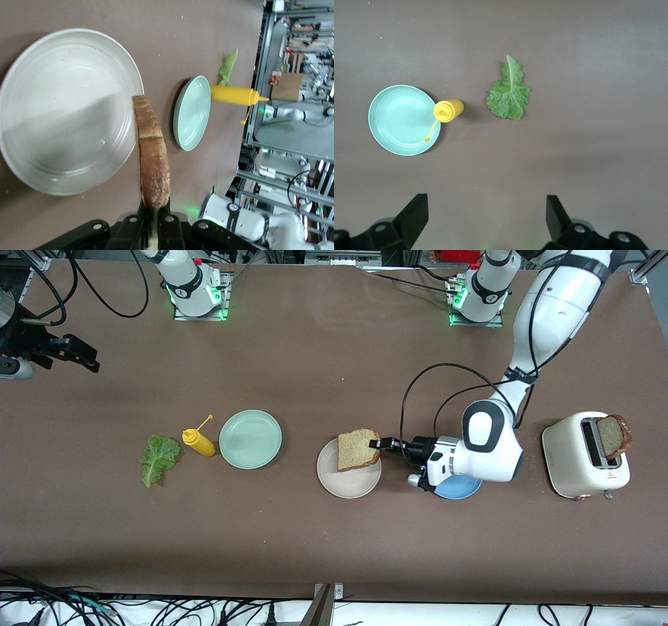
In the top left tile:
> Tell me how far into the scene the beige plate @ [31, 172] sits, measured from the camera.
21 centimetres
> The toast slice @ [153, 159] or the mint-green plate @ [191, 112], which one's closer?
the toast slice
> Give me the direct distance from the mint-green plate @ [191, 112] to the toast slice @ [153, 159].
45 centimetres
